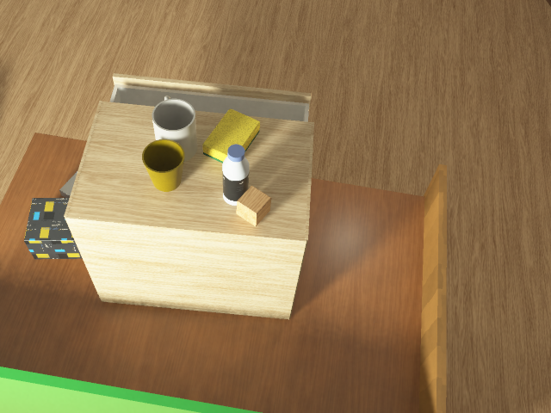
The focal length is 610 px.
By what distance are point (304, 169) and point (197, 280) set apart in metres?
0.337

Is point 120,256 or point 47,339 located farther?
point 47,339

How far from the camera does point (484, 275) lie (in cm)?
256.7

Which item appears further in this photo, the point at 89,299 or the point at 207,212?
the point at 89,299

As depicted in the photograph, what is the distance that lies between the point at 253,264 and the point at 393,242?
20.07 inches

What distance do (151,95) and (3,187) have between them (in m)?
1.572

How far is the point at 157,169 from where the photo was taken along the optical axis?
1.194 metres

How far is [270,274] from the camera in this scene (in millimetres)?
1268

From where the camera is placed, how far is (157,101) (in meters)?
1.384

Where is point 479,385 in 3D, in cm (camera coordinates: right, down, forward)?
(77.5, 68.1, 231.4)

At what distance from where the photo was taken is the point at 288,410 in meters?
1.353

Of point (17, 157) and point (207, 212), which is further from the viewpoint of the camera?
point (17, 157)

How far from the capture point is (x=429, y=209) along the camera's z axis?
1.606 m

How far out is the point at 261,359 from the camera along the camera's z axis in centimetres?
141.2

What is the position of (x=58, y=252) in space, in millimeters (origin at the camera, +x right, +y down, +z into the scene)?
(-527, 112, 1485)

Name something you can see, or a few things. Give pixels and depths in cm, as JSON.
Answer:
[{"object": "cup", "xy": [164, 161], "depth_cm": 118.7}, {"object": "block", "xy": [253, 206], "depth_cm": 112.1}, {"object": "mug", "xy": [176, 120], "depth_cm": 122.5}, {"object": "bottle", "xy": [235, 174], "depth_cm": 108.8}]

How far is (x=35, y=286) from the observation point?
1.471 m

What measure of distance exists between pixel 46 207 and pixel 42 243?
93 mm
